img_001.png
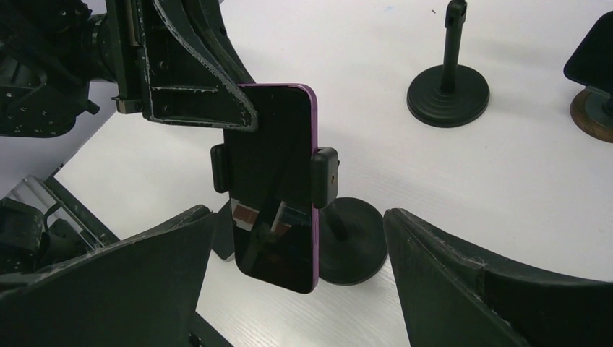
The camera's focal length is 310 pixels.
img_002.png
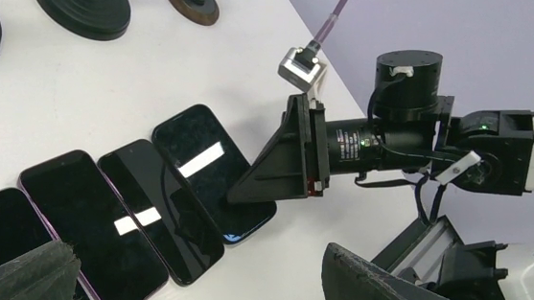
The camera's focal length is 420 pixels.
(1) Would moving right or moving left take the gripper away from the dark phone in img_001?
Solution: Left
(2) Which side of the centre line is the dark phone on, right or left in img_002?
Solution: Left
